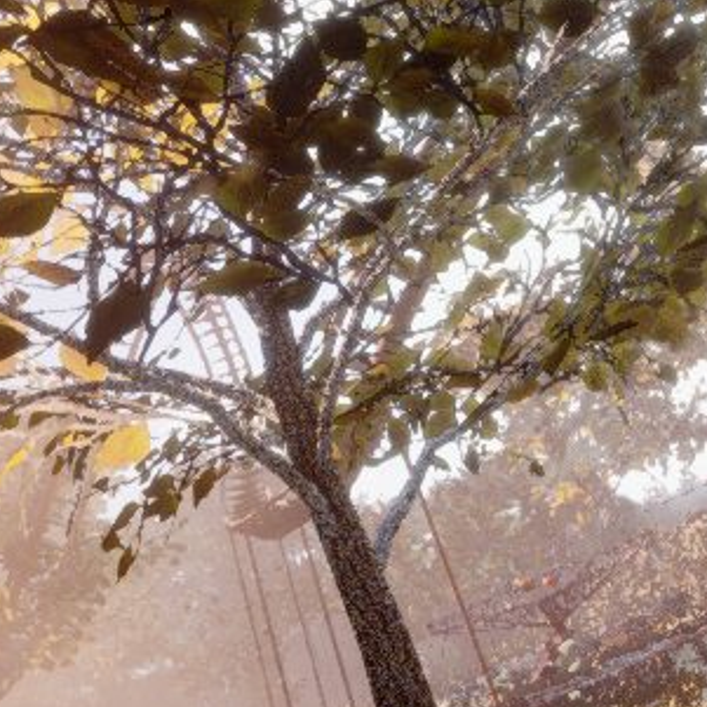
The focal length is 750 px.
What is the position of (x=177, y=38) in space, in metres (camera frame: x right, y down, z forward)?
(-0.54, -0.97, 2.18)

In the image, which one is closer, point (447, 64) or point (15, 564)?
point (447, 64)

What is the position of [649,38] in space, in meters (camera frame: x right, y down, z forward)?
(1.09, -1.16, 2.56)

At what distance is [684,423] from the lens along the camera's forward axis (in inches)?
2346

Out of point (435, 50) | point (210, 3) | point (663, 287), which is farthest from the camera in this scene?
point (663, 287)

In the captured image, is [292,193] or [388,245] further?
[388,245]

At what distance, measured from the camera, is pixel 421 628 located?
244 feet

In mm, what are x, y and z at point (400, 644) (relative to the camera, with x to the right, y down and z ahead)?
(163, 932, 2746)

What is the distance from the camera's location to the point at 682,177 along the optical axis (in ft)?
11.1

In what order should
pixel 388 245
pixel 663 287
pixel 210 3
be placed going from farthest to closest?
1. pixel 663 287
2. pixel 388 245
3. pixel 210 3

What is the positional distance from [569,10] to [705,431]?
6322cm

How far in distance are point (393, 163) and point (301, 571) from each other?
86556 mm

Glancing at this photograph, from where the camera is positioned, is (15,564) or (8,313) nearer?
(8,313)

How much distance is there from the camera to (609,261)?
349cm

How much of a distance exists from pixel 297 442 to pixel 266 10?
1.57m

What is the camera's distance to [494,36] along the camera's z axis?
1768mm

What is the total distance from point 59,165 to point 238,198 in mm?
913

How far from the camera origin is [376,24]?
423 centimetres

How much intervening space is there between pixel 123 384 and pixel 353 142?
1.05 metres

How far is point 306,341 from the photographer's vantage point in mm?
3071

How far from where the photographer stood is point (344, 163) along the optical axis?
2.01 meters

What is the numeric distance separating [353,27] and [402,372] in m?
3.61

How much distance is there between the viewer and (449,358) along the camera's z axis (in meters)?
5.22
